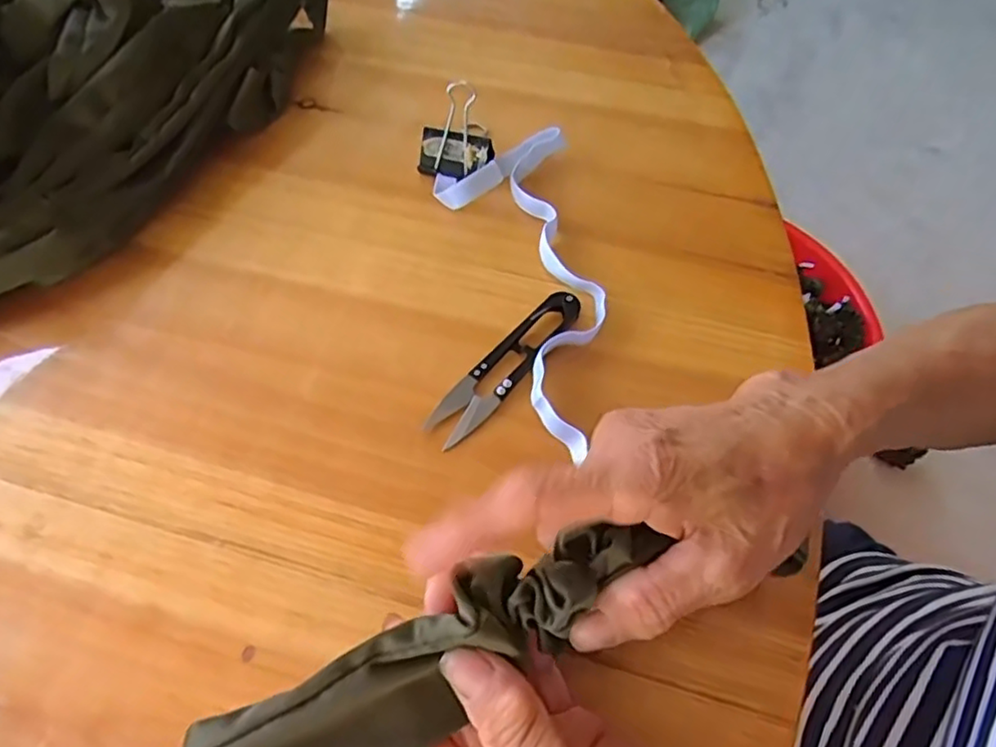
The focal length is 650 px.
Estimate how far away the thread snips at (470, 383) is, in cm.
32.6
